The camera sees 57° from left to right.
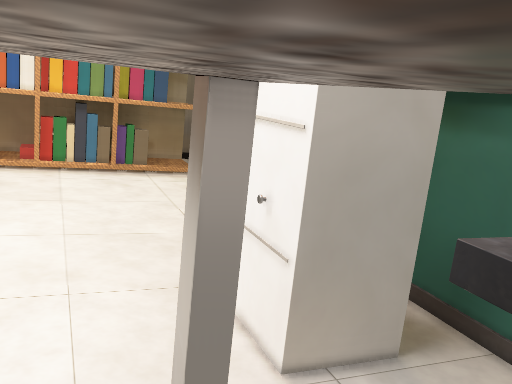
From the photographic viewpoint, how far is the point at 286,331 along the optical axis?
1146 millimetres

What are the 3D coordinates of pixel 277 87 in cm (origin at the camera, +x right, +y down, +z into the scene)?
(5.5, -26.7, 121.5)

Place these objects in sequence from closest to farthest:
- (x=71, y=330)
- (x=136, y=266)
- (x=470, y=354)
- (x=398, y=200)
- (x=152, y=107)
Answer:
(x=398, y=200) < (x=71, y=330) < (x=470, y=354) < (x=136, y=266) < (x=152, y=107)

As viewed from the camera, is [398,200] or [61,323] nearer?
[398,200]

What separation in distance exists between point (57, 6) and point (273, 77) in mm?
294

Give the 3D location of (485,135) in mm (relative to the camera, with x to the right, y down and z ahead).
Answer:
(695, -171, 1442)

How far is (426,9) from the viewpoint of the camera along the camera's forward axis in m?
0.07

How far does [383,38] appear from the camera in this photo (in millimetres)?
106

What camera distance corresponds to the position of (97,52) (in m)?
0.30

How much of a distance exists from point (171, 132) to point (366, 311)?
308.8 centimetres

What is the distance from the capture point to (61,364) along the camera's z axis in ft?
3.66

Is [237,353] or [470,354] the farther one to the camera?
[470,354]

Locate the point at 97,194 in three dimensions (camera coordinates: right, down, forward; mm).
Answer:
(-922, 15, 2767)

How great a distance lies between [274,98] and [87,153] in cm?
256.5

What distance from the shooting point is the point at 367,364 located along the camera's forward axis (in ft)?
4.13

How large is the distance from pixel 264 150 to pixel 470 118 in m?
0.69

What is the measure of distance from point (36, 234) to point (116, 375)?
109.3 centimetres

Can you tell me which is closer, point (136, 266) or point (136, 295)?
point (136, 295)

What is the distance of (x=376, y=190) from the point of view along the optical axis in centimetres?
115.3

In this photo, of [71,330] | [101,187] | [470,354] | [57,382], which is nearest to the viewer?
[57,382]

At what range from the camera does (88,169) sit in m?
3.48

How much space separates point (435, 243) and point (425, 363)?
0.46 meters

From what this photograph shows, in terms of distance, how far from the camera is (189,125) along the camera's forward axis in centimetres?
445.7
